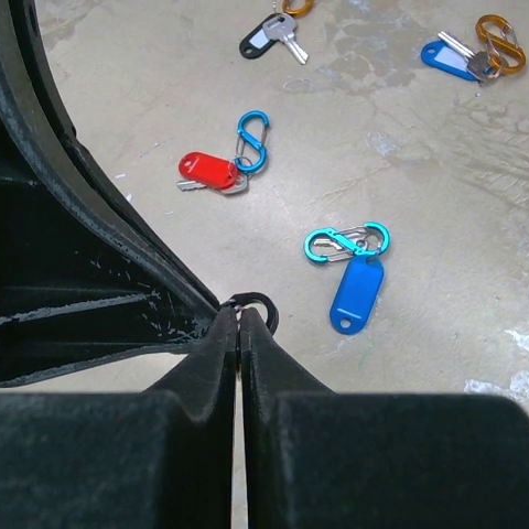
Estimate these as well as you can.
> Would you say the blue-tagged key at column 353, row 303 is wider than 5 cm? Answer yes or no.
no
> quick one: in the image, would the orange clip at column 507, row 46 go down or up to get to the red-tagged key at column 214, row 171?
down
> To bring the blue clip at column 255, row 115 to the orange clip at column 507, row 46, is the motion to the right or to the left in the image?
right
